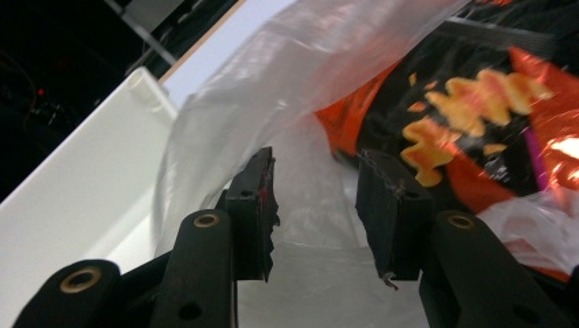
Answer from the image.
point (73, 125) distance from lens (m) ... 1.50
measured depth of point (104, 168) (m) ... 0.24
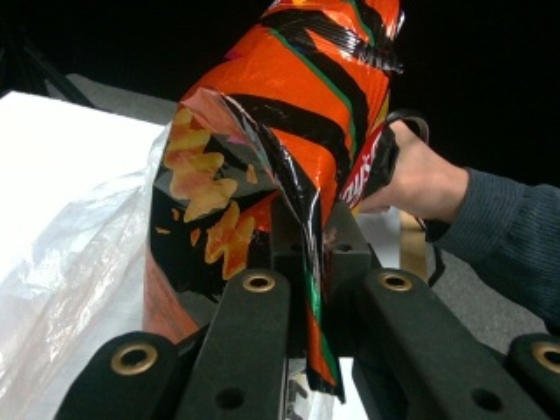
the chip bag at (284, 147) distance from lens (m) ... 0.09
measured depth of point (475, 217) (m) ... 0.32
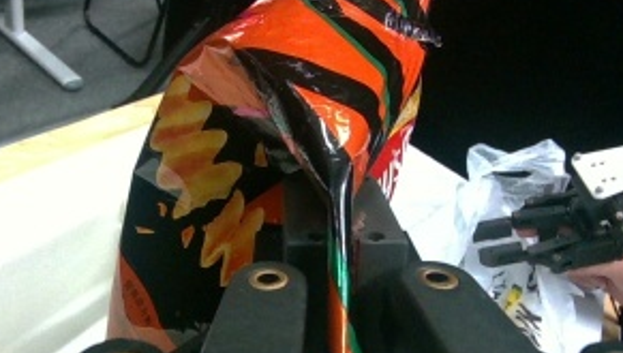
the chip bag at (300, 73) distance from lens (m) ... 0.09
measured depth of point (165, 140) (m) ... 0.12
